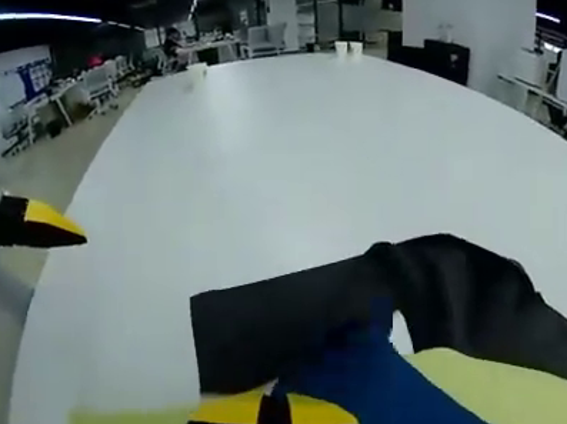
Question: Point [267, 179]: more than 20 cm from the lens or not?
Answer: Yes.

Question: Who is nearer to the camera, point [46, 82] or point [330, 147]? Answer in a sentence.
Answer: It looks like point [330, 147] is nearer.

Question: Estimate the camera's range to point [117, 72]. Roughly is fine. Tell me briefly.
Answer: Roughly 469 cm from the viewpoint.

Question: point [93, 421] further from lens than point [134, 87]
Answer: No.

